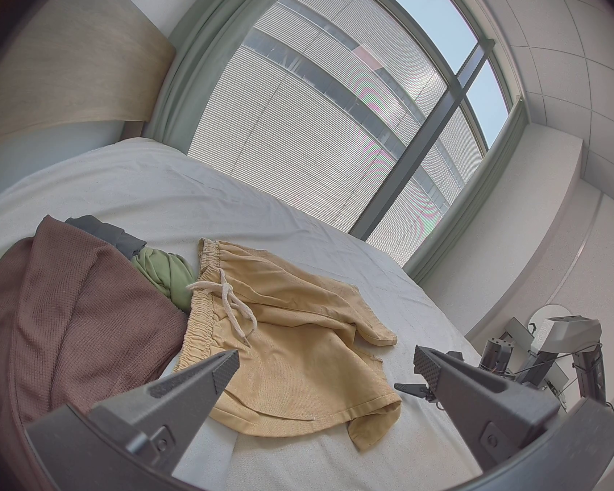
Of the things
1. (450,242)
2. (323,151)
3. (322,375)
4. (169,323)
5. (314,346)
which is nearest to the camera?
(169,323)

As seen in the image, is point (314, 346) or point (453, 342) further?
point (453, 342)

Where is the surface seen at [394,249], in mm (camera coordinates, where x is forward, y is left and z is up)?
(1703, -842, -35)

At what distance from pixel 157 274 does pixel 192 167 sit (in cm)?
74.0

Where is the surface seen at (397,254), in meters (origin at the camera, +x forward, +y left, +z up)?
(1.750, -0.903, -0.087)

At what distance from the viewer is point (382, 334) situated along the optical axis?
419 mm

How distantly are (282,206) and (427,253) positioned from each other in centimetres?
152.4

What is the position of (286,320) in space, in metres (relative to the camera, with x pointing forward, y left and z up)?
(0.284, 0.034, -0.119)

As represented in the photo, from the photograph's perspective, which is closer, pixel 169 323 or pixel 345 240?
pixel 169 323

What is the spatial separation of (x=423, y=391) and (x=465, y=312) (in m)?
1.824

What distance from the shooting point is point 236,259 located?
12.17 inches

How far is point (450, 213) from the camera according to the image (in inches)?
60.97

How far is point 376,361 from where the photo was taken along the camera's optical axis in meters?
0.335

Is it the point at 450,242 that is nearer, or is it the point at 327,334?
the point at 327,334

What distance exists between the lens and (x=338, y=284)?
19.63 inches

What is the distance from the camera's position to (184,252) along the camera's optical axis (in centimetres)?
32.2

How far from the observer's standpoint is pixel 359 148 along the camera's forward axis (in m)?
1.243

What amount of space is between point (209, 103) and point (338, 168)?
92.0 centimetres

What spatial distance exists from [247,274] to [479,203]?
7.751 ft

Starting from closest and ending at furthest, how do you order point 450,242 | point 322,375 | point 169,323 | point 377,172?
point 169,323 < point 322,375 < point 377,172 < point 450,242

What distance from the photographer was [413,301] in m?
0.844

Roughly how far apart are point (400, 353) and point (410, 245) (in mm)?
1589

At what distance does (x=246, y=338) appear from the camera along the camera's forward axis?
23.4 cm
